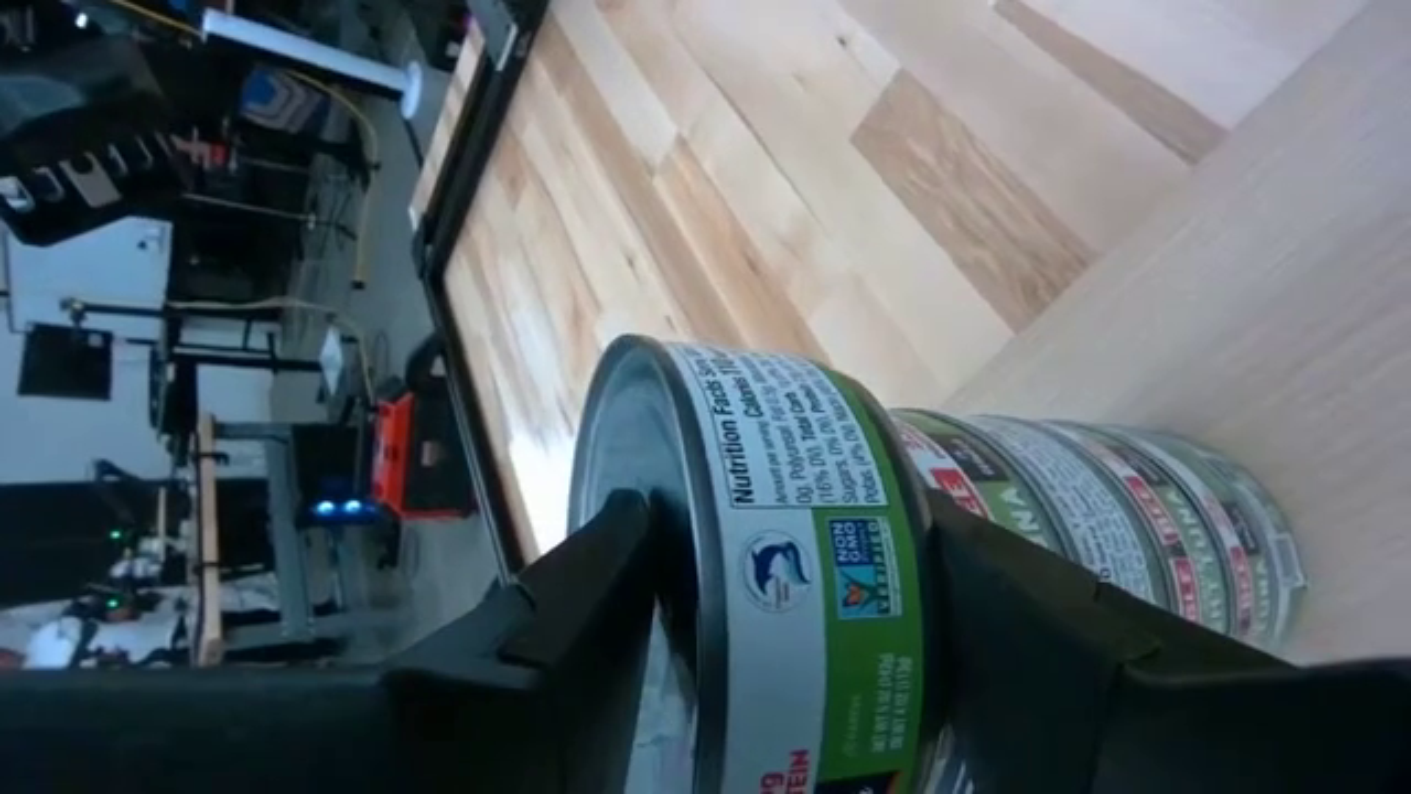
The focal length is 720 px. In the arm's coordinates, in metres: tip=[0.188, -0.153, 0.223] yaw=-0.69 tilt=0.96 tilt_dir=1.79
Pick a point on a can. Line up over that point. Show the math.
Can: pixel (1178, 530)
Going straight down, the gripper lands at: (1212, 529)
Error right in the picture ≈ 0.024 m (measured in the arm's xy plane; from this camera angle, the point appears left of the landing spot)
Error up in the picture ≈ -0.001 m
Picture right, in the arm's axes = (cos(yaw), sin(yaw)) = (cos(-0.69), sin(-0.69)) = (0.771, -0.637)
Picture up, in the arm's axes = (-sin(yaw), cos(yaw)) = (0.637, 0.771)
Move = error right × picture right + error up × picture up = 0.024 × (0.771, -0.637) + (-0.001) × (0.637, 0.771) = (0.018, -0.016) m
Goal = tip + move = (0.188, -0.153) + (0.018, -0.016) = (0.206, -0.169) m
Distance to move = √(0.018² + (-0.016)²) = 0.024 m
Already lined up (within 0.02 m)? 0.024 ≥ 0.02, so no
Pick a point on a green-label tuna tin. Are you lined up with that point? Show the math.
Green-label tuna tin: pixel (741, 433)
Going straight down, the gripper lands at: (1212, 529)
Error right in the picture ≈ 0.010 m (measured in the arm's xy plane; from this camera angle, the point appears left of the landing spot)
Error up in the picture ≈ 0.011 m
Picture right, in the arm's axes = (cos(yaw), sin(yaw)) = (cos(-0.69), sin(-0.69)) = (0.771, -0.637)
Picture up, in the arm's axes = (-sin(yaw), cos(yaw)) = (0.637, 0.771)
Move = error right × picture right + error up × picture up = 0.010 × (0.771, -0.637) + 0.011 × (0.637, 0.771) = (0.015, 0.002) m
Goal = tip + move = (0.188, -0.153) + (0.015, 0.002) = (0.203, -0.151) m
Distance to move = √(0.015² + 0.002²) = 0.015 m
Lined up (within 0.02 m)? 0.015 < 0.02, so yes
